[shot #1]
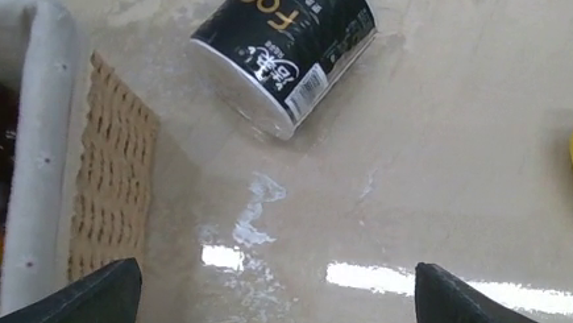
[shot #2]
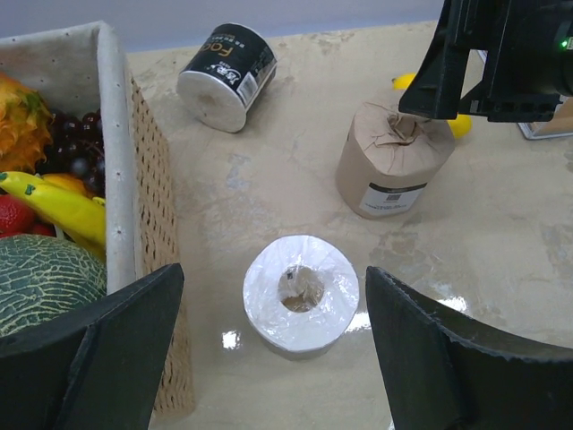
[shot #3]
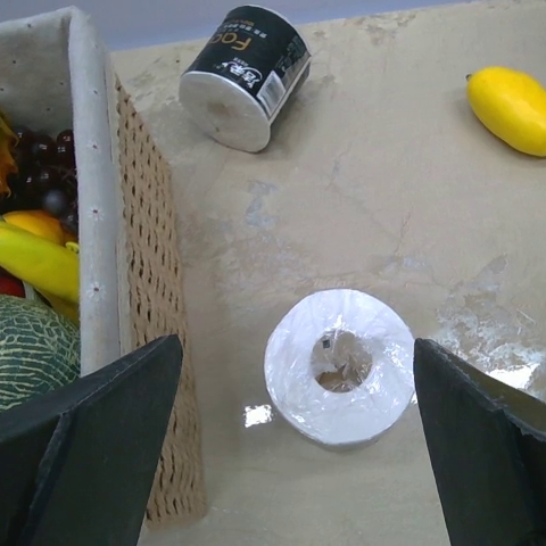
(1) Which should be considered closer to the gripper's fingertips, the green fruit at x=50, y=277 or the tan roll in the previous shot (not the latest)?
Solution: the green fruit
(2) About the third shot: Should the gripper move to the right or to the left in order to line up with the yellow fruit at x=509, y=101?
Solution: right
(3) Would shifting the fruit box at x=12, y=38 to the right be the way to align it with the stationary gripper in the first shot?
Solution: yes
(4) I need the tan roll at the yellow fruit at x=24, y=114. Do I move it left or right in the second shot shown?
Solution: left
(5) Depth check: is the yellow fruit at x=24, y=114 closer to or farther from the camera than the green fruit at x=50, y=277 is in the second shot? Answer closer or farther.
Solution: farther
